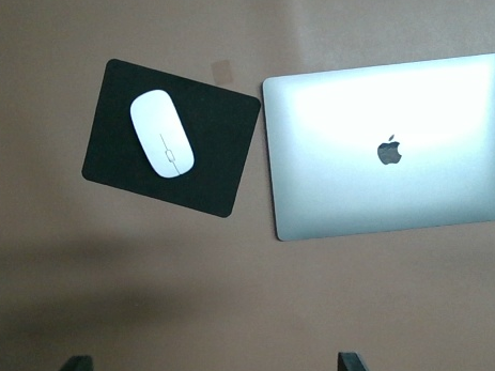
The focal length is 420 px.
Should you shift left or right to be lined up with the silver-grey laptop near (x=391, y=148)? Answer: Right, as far as I can tell.
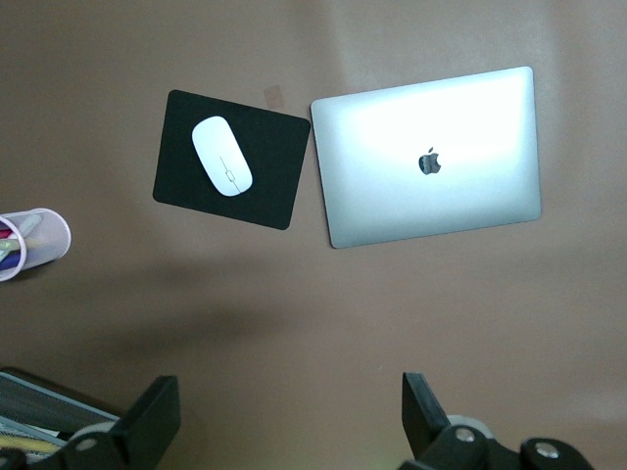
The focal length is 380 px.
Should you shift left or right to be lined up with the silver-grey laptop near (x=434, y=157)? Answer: Right, as far as I can tell.
